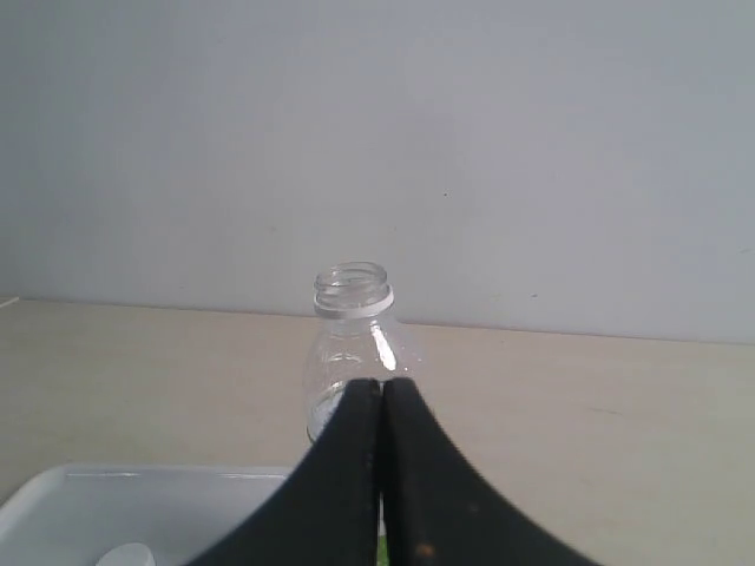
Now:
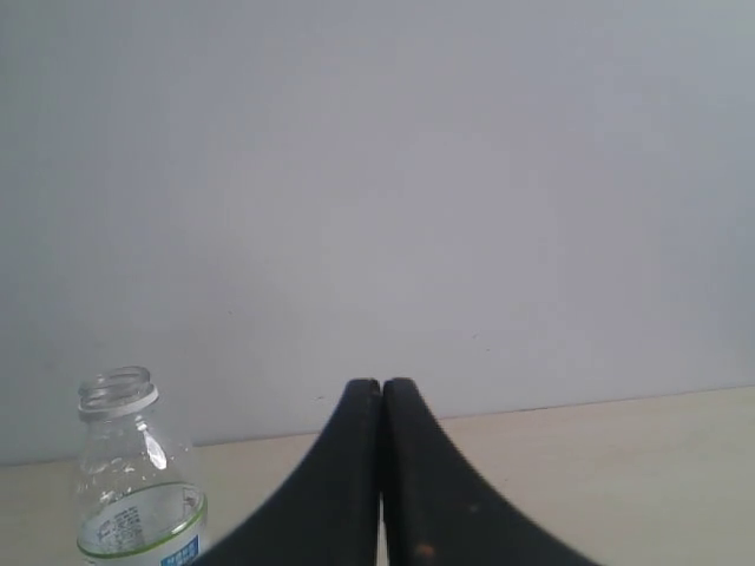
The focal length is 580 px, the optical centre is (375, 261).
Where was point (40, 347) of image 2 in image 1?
[267, 210]
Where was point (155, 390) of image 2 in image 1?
[390, 294]
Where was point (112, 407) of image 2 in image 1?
[348, 308]
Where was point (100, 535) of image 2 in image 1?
hidden
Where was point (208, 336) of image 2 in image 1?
[422, 216]
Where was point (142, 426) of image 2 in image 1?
[376, 331]
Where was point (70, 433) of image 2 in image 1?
[290, 292]
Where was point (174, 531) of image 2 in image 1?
hidden
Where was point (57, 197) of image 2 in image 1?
[284, 59]
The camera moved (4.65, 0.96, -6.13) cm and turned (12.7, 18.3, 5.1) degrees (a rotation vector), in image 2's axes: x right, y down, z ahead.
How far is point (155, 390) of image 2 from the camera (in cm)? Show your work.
Same point in image 1: (390, 294)
Lens distortion: small
With the camera's turn undone = (390, 294) rotated by (-12.7, -18.3, -5.1) degrees = (205, 439)
Parallax in x = 205 - 155 = 50 px
Pixels from centre = 205 - 375 = -170 px
Depth = (focal length × move right - pixels from centre × move ahead) / parallax = (580 × 4.65 - (-170) × (-6.13)) / 50 = (2697 - 1042.1) / 50 = 1654.9 / 50 = 33.1 cm
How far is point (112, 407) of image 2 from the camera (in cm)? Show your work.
Same point in image 1: (348, 308)
Lens distortion: small
With the camera's turn undone = (348, 308) rotated by (-12.7, -18.3, -5.1) degrees = (157, 463)
Parallax in y = 463 - 407 = 56 px
Pixels from centre = 463 - 261 = 202 px
Depth = (focal length × move down - pixels from centre × move ahead) / parallax = (580 × 0.96 - 202 × (-6.13)) / 56 = (556.8 - (-1238.26)) / 56 = 1795.06 / 56 = 32.1 cm
